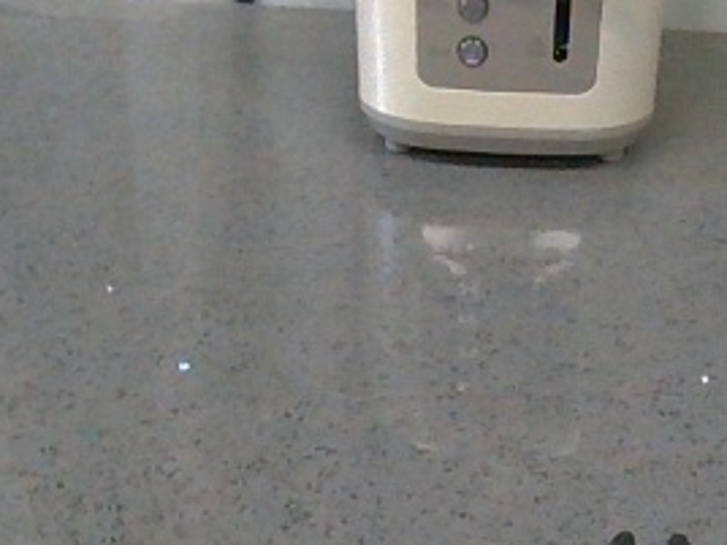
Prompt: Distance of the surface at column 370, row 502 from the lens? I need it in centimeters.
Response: About 33.4 cm from the camera.

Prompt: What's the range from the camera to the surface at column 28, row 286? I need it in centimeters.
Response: I'd say 46.1 cm.

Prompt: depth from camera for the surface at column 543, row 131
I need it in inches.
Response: About 21.1 in from the camera.

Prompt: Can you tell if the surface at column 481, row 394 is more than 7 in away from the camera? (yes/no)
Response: Yes.

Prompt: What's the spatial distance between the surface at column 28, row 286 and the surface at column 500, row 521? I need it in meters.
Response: They're about 0.233 m apart.

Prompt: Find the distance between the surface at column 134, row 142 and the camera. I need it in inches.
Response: I'd estimate 23.3 in.

